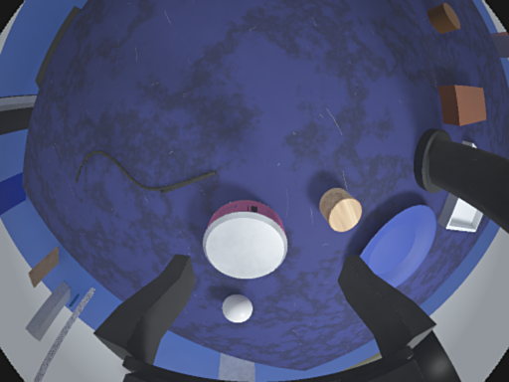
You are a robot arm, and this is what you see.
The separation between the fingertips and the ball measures 153 millimeters.
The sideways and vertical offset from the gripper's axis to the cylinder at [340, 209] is 73 millimeters to the right and 10 millimeters up.
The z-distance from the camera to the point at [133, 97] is 152 millimeters.
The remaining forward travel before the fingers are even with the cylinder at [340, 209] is 68 millimeters.
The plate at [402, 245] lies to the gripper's right.
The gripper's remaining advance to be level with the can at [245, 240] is 63 millimeters.
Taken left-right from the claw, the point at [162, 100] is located 102 millimeters to the left.
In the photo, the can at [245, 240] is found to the left of the gripper.
